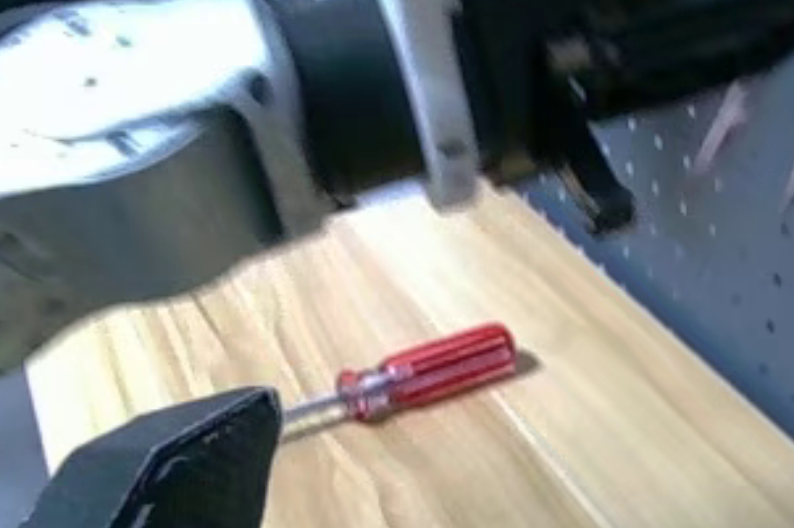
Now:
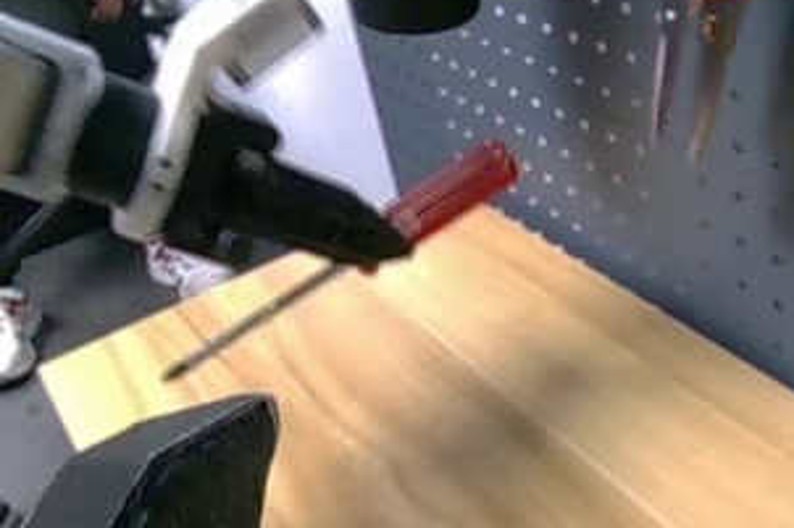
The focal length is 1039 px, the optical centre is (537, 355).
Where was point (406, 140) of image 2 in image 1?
hidden
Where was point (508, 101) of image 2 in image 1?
hidden
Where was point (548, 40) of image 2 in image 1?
hidden
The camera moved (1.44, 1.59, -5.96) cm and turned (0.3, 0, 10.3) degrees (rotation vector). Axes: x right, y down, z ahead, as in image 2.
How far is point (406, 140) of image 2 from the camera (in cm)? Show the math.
Same point in image 1: hidden, so can't triangulate
Depth by eye ≈ 81.8 cm
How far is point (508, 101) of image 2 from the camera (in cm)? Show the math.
Same point in image 1: hidden, so can't triangulate
Depth by eye ≈ 63.7 cm
